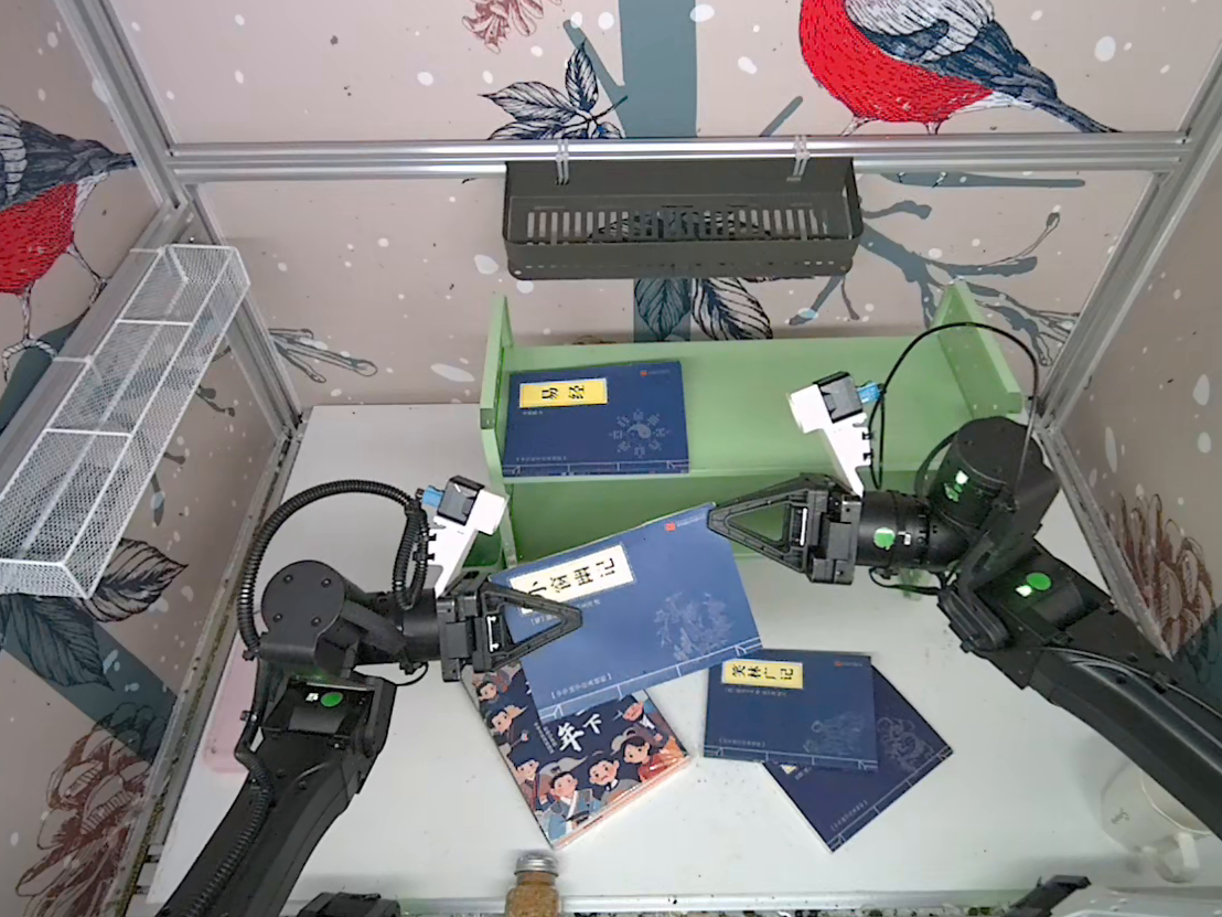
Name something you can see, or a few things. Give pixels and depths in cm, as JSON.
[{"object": "dark hanging perforated basket", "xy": [606, 217], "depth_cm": 107.7}, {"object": "dark blue bottom book", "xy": [838, 801], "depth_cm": 84.5}, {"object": "white wire mesh tray", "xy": [103, 457], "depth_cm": 76.3}]
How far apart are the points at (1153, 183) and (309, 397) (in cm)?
118.9
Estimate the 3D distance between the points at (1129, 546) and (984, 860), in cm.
50.9
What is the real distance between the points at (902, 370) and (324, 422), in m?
0.939
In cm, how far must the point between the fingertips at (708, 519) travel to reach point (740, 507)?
2.7
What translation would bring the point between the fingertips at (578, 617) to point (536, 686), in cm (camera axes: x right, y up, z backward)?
-3.3, -5.4, 0.4
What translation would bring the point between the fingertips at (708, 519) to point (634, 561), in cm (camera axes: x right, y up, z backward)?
-5.6, -3.3, -0.8
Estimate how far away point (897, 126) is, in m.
0.946
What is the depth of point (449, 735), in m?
0.903
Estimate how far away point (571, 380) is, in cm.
84.6
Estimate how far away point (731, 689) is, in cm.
91.9
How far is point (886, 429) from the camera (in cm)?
62.1
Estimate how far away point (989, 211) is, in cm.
103.2
